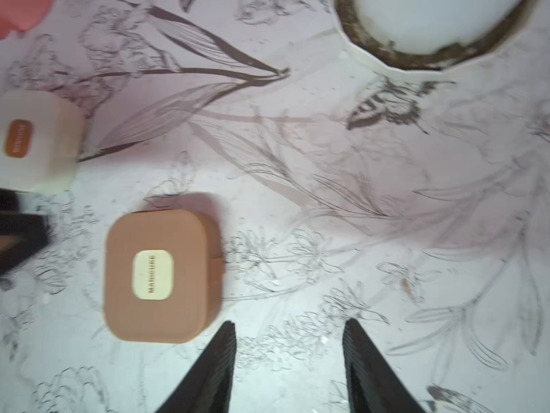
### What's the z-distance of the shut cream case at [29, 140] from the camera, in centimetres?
27.3 centimetres

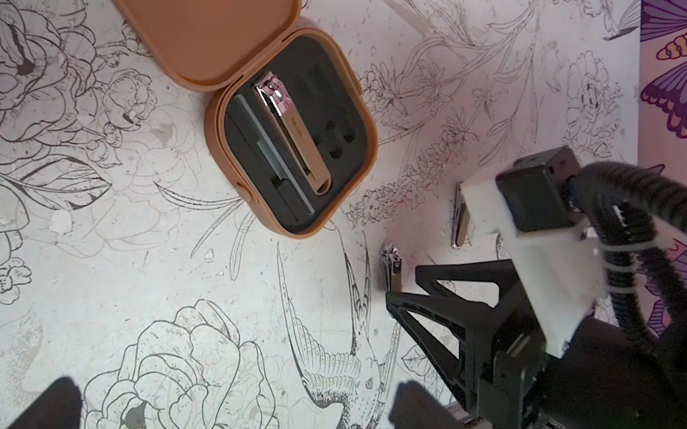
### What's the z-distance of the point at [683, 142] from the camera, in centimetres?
64.7 centimetres

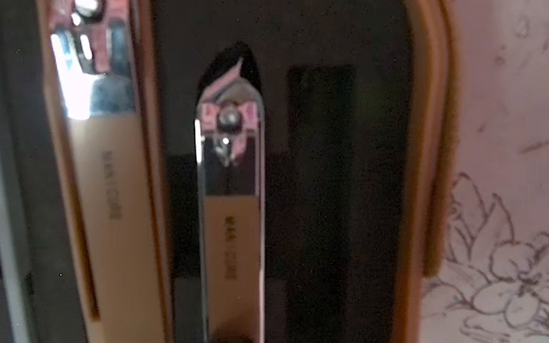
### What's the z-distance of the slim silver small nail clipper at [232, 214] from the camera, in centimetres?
8.8 centimetres

